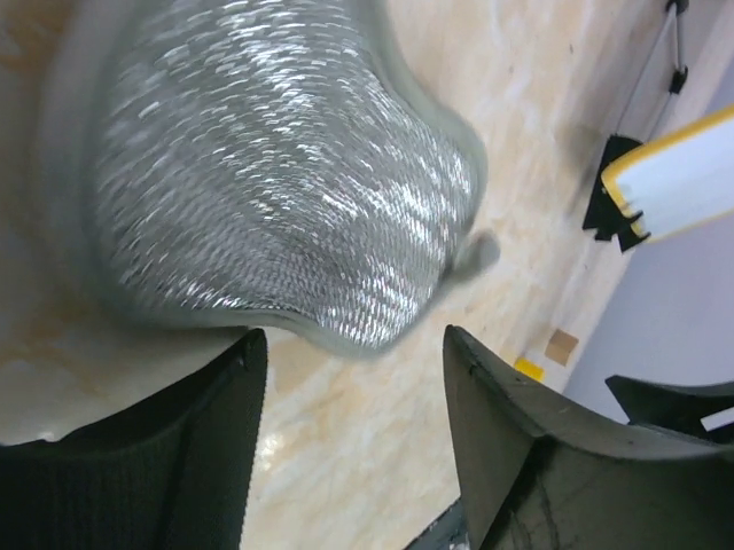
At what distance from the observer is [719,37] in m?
0.567

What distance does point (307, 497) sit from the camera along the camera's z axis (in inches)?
9.19

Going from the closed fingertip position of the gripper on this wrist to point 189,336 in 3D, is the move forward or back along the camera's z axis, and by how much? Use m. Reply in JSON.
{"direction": "back", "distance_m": 0.020}

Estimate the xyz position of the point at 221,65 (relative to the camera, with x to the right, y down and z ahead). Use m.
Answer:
(-0.029, -0.042, 0.098)

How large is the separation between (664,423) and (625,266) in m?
0.406

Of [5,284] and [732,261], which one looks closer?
[5,284]

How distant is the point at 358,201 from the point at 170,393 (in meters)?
0.074

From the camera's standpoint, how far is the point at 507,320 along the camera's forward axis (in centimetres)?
37.8

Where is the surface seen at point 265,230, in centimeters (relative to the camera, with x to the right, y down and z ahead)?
(-2.5, -1.1, 12.4)

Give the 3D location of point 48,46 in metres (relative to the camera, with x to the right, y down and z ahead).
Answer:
(-0.052, -0.037, 0.078)

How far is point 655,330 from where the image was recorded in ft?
2.780

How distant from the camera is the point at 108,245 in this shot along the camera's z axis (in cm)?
9.7

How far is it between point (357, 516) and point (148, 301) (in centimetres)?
24.0

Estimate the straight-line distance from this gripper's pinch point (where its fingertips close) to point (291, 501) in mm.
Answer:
113

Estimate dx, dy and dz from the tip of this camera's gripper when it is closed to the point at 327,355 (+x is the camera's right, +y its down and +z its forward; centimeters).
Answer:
(-1.2, 1.2, 4.2)

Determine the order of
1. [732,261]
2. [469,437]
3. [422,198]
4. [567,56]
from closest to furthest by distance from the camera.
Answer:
1. [469,437]
2. [422,198]
3. [567,56]
4. [732,261]

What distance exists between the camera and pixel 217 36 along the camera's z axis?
0.309 feet

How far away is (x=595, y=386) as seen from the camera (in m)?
0.902

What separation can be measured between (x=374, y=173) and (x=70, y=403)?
0.096 metres

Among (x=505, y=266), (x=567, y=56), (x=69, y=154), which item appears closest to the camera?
(x=69, y=154)

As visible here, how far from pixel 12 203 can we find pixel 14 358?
1.27 inches

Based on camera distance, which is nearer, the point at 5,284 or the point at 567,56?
the point at 5,284

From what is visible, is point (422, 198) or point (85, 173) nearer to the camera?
point (85, 173)

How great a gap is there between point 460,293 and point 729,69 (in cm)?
80.1

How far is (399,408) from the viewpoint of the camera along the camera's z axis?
0.276 metres

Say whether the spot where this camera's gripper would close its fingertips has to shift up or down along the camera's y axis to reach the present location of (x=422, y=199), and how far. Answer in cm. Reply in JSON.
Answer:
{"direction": "up", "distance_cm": 4.4}

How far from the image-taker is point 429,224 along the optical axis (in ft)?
0.557
